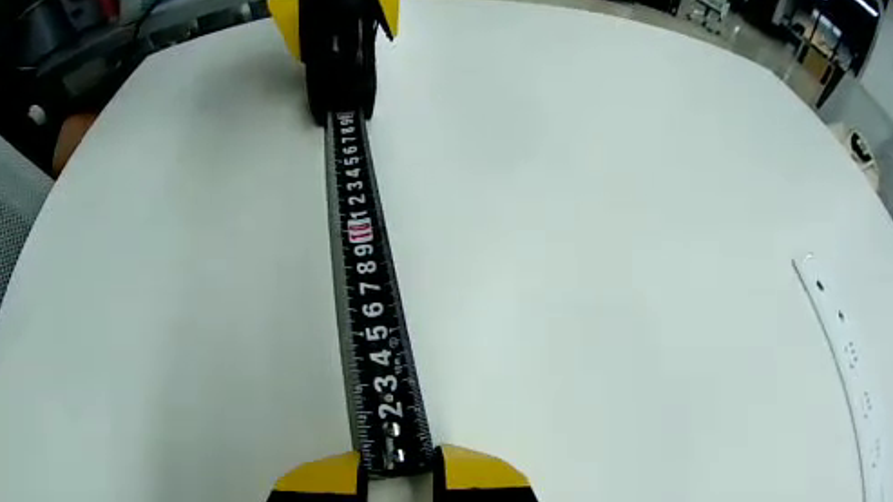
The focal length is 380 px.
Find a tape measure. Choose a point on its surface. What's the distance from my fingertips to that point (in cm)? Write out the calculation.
Where the fingertips would meet: pixel (419, 445), depth ≈ 12.5 cm
Tape measure: pixel (383, 386), depth ≈ 12.5 cm
Ahead = object depth − fingertip depth = 12.5 − 12.5 = 0.0 cm
Right of the fingertips ≈ -1.3 cm
Down from the fingertips ≈ -2.2 cm
Straight-line distance = √(ahead² + right² + down²) = √(0.0² + (-1.3)² + (-2.2)²) = 2.6 cm
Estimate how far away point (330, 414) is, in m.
0.14
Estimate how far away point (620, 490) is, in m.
0.12
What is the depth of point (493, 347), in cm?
15.1
